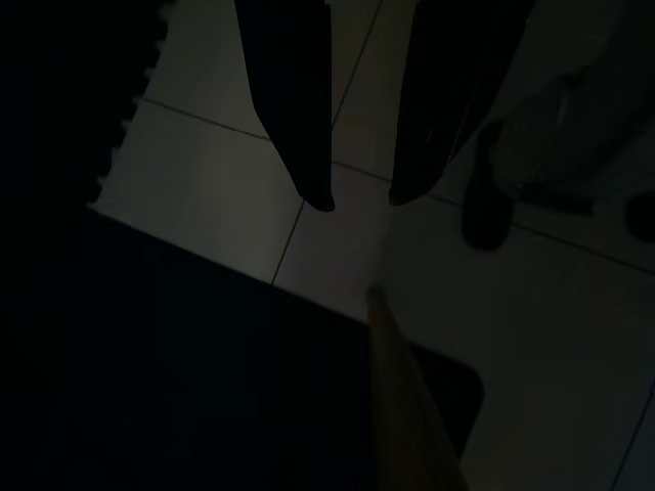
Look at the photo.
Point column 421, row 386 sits 31.9 centimeters from the camera.
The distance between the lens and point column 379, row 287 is 66.1 centimeters.
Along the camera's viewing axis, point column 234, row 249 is 71.0 centimeters out.
